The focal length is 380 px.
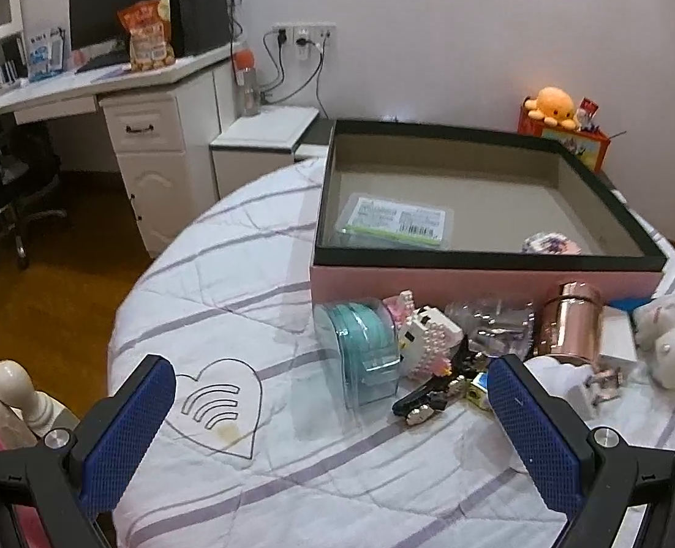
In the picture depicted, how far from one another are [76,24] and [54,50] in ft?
1.335

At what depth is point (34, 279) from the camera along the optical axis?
4.117 feet

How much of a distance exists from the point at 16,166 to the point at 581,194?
1935 mm

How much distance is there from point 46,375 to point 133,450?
1289 millimetres

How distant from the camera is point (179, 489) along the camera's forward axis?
162 mm

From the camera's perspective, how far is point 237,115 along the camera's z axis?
4.395 feet

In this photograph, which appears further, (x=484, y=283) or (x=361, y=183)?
(x=361, y=183)

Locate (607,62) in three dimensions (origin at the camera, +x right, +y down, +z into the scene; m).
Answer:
(1.087, -0.813, 1.030)

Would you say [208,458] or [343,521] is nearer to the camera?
[343,521]

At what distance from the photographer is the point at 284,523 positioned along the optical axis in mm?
153

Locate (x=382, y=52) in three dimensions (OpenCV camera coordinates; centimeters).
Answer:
(17.4, -82.5, 123.2)

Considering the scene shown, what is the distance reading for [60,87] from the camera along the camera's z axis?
0.994 meters

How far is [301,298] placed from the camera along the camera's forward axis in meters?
0.269

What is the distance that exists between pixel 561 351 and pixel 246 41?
152.2 cm

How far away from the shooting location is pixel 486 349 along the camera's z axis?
21.8 centimetres

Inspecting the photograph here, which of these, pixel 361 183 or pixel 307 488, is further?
pixel 361 183

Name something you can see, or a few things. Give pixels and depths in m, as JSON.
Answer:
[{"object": "pink box", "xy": [484, 284], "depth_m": 0.235}, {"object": "quilt", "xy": [337, 489], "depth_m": 0.168}]

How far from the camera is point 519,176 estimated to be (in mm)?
418
